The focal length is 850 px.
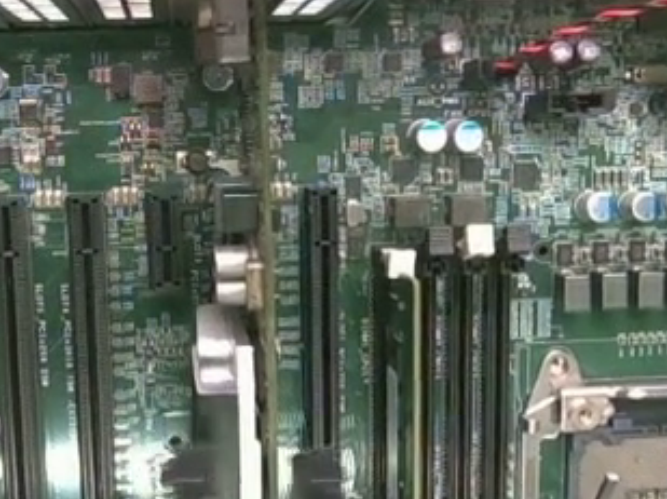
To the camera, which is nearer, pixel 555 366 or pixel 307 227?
pixel 307 227

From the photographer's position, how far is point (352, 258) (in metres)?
0.237

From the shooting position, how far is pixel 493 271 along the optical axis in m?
0.239

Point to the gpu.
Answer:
[242, 389]

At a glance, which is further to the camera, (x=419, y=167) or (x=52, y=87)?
(x=419, y=167)

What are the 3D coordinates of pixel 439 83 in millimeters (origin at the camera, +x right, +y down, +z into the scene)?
(28, -45, 235)

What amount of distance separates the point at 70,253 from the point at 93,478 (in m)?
0.063

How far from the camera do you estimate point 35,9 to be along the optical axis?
0.587 feet

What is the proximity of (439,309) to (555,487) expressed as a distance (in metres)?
0.063

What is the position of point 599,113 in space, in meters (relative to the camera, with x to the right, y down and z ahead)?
(0.071, -0.037, 0.242)

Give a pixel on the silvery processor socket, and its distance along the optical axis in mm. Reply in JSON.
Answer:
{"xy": [640, 467], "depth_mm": 260}

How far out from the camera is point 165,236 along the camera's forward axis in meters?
0.223

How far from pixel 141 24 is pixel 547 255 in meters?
0.128

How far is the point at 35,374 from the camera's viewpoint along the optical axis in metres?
0.224

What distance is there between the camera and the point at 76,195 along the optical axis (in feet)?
0.719

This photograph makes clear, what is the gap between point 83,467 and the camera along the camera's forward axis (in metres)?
0.229

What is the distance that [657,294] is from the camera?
0.249 meters

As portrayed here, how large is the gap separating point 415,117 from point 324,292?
0.175 feet

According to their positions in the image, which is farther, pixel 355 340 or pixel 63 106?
pixel 355 340

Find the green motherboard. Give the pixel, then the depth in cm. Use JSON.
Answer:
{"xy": [143, 122], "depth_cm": 22.1}
